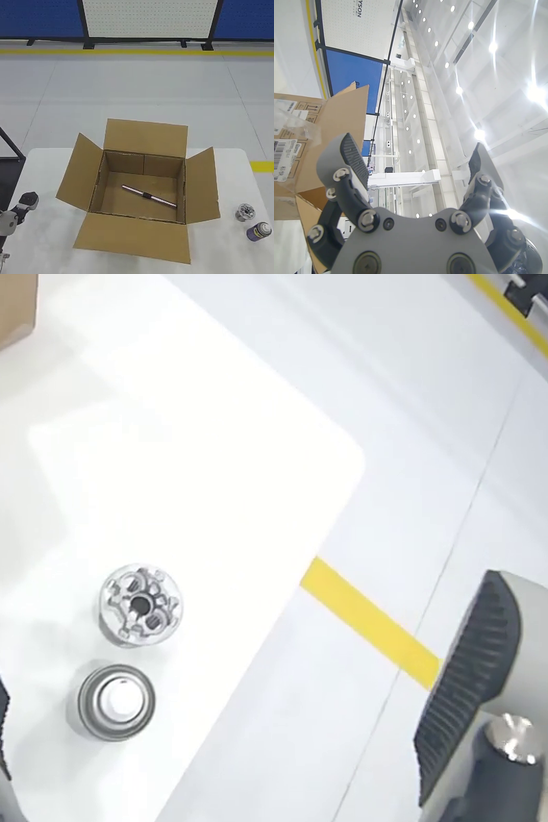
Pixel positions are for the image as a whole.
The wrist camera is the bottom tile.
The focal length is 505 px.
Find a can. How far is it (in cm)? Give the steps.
Pixel: (115, 703)
Edge pixels: (76, 702), (155, 702)
Size in pixels = 155 − 76 = 79 px
True size ≈ 4.5 cm
Depth = focal length × true size ÷ size in pixels = 505 × 4.5 ÷ 79 = 28.8 cm
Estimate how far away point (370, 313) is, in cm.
161.5
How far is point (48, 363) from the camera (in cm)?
42.3
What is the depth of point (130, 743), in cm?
36.6
